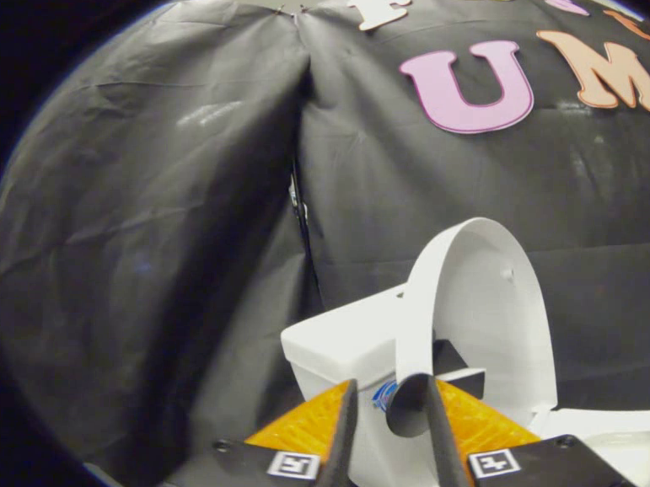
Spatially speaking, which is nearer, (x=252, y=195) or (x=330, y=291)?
(x=252, y=195)

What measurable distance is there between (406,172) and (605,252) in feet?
1.679

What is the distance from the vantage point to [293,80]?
69.5cm

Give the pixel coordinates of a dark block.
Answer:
[454, 361]

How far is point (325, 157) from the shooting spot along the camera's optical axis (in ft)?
2.352

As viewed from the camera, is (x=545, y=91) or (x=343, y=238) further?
(x=343, y=238)

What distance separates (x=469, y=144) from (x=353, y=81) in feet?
1.330

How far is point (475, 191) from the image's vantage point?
528mm

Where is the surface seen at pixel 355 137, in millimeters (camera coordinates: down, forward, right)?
(-322, 681, 63)

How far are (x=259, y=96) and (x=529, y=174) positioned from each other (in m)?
0.686

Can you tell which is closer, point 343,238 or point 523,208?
point 523,208

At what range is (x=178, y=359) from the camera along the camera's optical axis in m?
0.436

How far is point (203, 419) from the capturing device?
1.340ft

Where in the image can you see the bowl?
[636,446]

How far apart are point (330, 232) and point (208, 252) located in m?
0.336

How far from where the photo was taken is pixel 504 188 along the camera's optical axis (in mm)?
489

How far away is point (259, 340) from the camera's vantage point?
1.805 feet

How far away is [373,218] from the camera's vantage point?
674 millimetres

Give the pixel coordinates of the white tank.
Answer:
(341,345)

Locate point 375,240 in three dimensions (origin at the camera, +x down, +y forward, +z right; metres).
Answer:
(-0.009, 0.676, 0.124)
